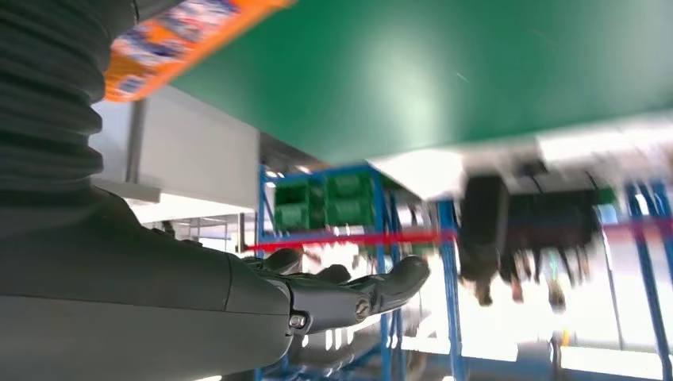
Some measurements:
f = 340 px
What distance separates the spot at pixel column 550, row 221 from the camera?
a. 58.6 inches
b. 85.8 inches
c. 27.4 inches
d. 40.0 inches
a

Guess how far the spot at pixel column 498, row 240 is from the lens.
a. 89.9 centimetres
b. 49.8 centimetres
a

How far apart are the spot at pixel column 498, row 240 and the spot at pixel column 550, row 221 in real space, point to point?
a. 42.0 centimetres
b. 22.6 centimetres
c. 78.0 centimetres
c

